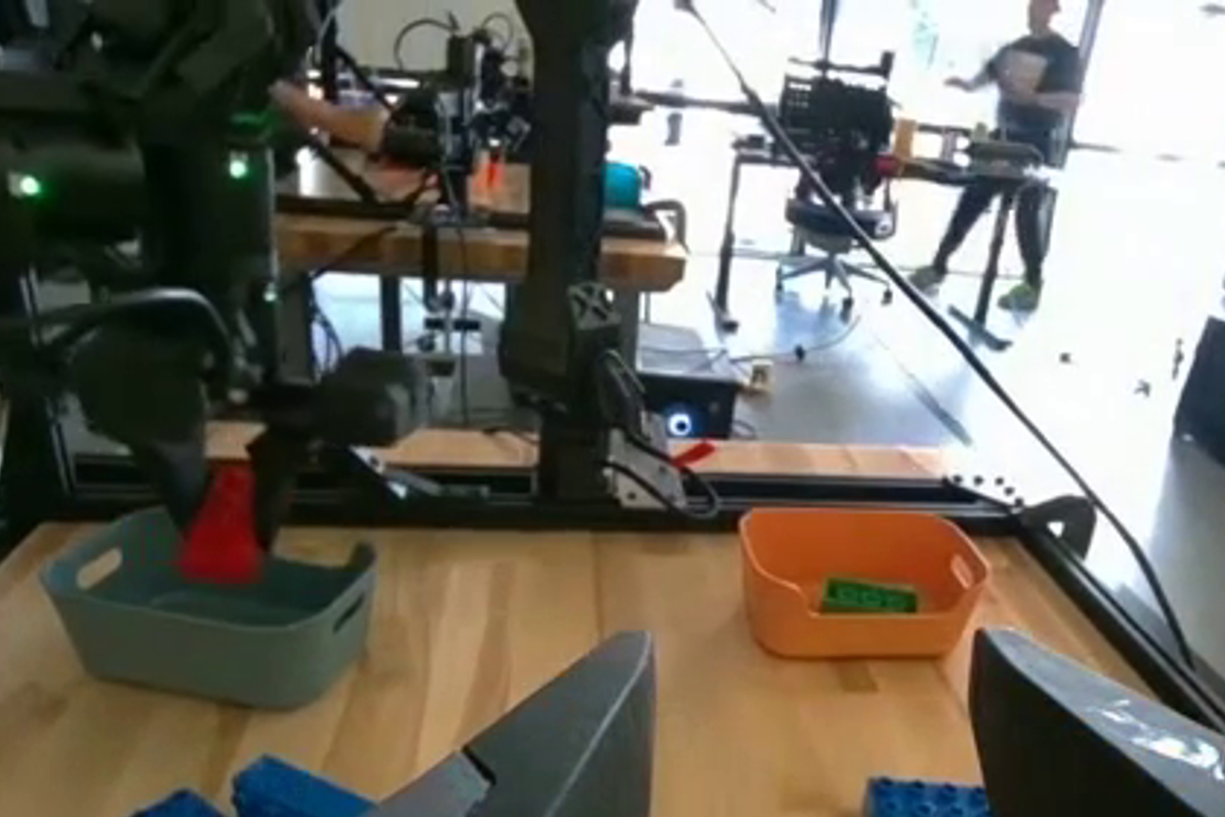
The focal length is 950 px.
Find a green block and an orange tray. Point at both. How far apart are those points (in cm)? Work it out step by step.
Green block: at (853, 596), depth ≈ 63.0 cm
Orange tray: at (806, 550), depth ≈ 65.5 cm
Offset in the image plane ≈ 4.2 cm
Depth offset = 65.5 - 63.0 = 2.5 cm
Total distance = √(offset in the image plane² + depth offset²) = √(4.2² + 2.5²) = 4.9 cm
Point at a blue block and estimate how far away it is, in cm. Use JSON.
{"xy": [923, 815], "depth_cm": 45.9}
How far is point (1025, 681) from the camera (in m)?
0.091
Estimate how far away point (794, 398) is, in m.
3.309
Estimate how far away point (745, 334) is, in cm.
388.1
